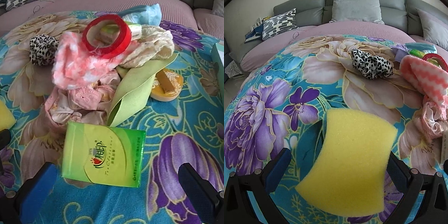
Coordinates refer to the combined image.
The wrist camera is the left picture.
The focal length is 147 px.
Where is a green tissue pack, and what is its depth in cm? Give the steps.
Pixel: (103, 155)
Opposite edges: (63, 150), (142, 160)
Span in pixels = √((142 - 63)² + (160 - 150)²) = 80 px
Real span ≈ 6.1 cm
Depth = focal length · real span / span in pixels = 147 · 6.1 / 80 = 11.2 cm
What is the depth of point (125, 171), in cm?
10.5
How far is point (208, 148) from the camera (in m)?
0.133
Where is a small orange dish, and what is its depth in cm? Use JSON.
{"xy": [168, 85], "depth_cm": 15.1}
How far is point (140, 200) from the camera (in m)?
0.112
